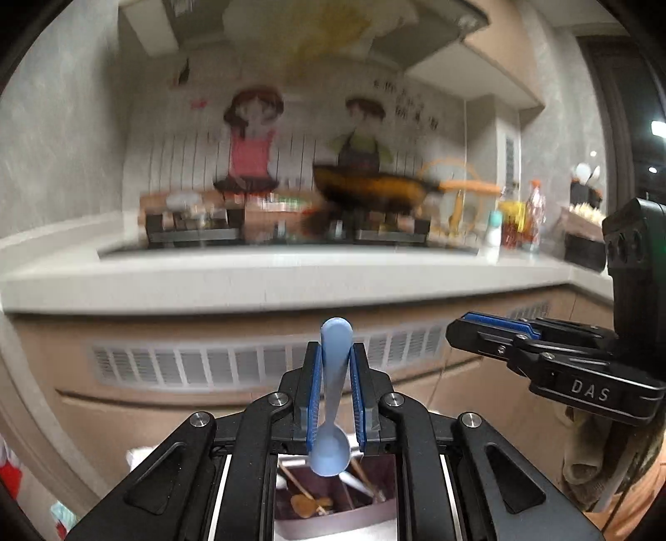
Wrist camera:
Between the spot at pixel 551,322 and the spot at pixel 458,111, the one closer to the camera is the spot at pixel 551,322.
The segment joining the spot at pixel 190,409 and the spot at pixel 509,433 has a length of 113.9 cm.
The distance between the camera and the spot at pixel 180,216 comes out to 47.2 cm.
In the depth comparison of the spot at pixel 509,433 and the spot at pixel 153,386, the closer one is the spot at pixel 153,386.
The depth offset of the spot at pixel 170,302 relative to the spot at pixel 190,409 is -7.3 cm.
